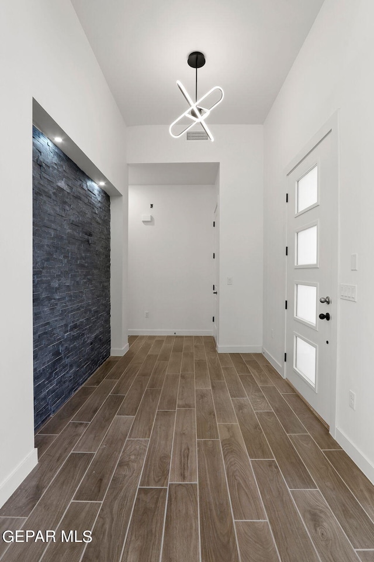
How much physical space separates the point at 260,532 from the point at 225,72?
3.77 metres

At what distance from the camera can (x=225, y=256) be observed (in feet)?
14.4

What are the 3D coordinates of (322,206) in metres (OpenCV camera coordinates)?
(1.05, -0.57, 2.36)

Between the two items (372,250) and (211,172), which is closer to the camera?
(372,250)

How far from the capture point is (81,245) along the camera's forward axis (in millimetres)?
3078

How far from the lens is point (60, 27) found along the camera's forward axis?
7.14 ft

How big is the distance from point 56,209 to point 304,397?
2.68 m

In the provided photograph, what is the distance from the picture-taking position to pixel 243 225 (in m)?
4.38

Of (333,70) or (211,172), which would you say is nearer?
(333,70)

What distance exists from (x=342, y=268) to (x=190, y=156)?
3052 millimetres

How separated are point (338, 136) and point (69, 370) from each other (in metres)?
2.85

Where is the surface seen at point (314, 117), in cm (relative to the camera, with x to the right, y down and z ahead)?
(105, -134, 251)

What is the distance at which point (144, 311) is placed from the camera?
5641mm

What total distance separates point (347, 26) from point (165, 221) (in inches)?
156

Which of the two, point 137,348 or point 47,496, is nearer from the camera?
point 47,496

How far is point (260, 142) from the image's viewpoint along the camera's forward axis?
436cm

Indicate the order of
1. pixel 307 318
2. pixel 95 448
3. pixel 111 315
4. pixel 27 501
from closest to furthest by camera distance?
pixel 27 501, pixel 95 448, pixel 307 318, pixel 111 315

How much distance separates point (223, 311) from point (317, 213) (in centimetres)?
222

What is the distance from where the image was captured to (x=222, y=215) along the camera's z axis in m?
4.37

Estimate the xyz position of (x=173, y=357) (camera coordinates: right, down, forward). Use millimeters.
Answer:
(-178, 1042, 4133)

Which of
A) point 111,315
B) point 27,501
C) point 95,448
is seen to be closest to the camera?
point 27,501

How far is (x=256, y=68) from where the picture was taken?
3.13 m

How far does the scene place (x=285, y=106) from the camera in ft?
10.8
